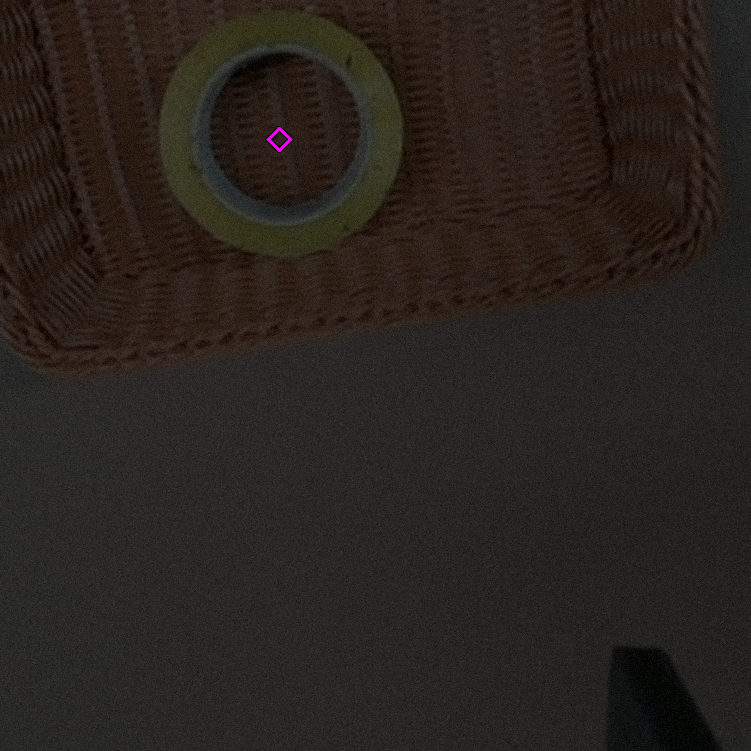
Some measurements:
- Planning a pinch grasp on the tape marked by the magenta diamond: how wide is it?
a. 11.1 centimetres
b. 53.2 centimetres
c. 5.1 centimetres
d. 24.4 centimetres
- a
